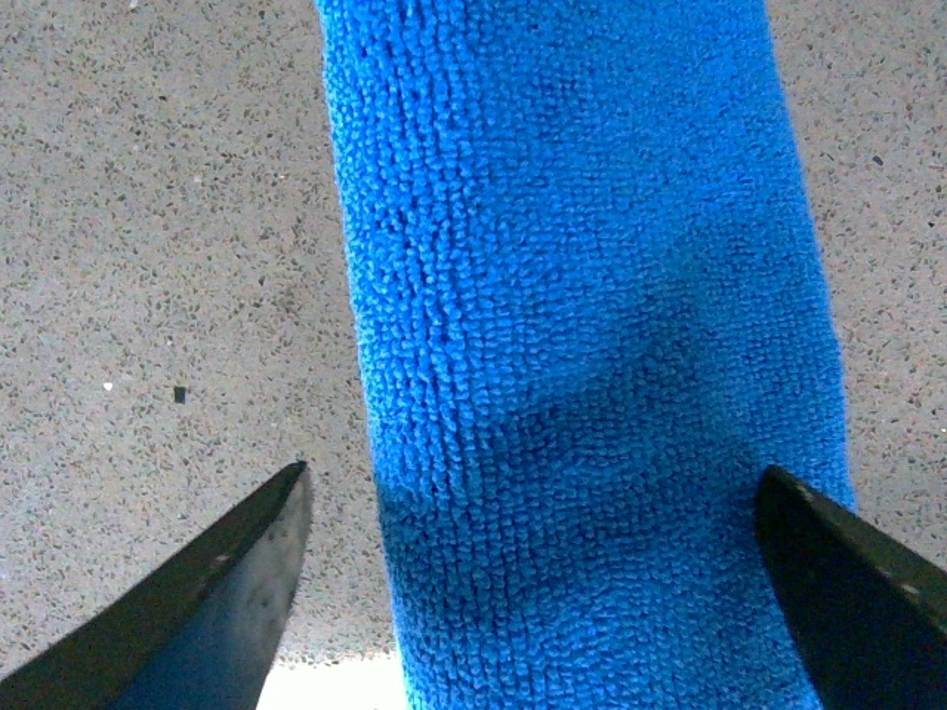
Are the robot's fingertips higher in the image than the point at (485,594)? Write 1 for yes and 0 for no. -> 1
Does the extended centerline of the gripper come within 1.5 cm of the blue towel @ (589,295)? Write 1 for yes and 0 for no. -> 0
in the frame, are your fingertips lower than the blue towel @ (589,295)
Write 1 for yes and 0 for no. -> 1
